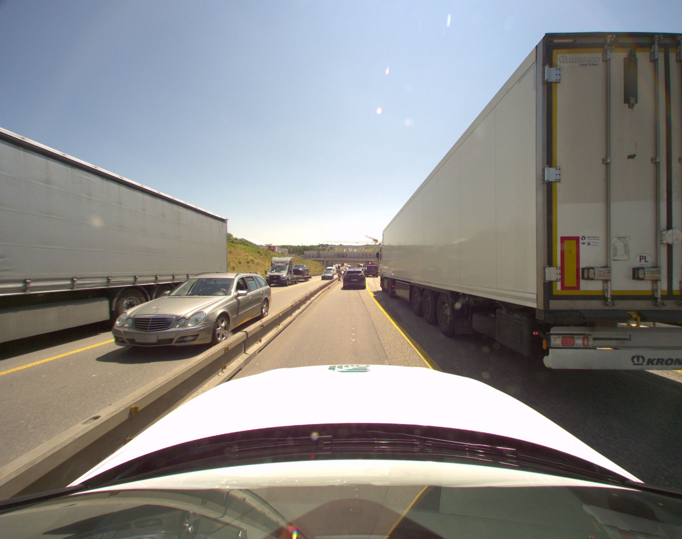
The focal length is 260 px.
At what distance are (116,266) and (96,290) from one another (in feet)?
2.77

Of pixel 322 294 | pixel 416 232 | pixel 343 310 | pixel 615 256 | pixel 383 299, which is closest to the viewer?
pixel 615 256

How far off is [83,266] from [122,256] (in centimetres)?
97

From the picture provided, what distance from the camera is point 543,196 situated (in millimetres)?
2694

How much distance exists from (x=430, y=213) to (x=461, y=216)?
1909 mm

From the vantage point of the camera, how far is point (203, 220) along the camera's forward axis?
34.8 ft

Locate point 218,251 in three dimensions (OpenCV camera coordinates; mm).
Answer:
(-5915, -760, 11882)

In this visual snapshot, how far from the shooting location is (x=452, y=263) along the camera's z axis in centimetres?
511

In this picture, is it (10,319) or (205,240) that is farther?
(205,240)

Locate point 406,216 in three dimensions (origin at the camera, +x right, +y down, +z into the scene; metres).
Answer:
(2.20, -1.84, 9.17)

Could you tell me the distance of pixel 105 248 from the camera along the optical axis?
629cm

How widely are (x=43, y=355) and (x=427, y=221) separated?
846 cm

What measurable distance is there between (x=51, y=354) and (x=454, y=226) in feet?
26.2

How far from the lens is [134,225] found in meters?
7.18

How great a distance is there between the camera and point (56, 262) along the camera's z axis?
17.2ft

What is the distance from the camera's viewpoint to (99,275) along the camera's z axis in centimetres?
610

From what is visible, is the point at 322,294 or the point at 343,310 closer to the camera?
the point at 343,310

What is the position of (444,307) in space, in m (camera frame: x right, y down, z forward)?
(2.25, 0.89, 5.79)

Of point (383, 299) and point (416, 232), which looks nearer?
point (416, 232)

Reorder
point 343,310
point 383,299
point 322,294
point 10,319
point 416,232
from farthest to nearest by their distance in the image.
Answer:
point 322,294 > point 383,299 > point 343,310 > point 416,232 > point 10,319

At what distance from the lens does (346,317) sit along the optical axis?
8087mm

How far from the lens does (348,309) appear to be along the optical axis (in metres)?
9.93

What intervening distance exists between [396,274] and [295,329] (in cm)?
607
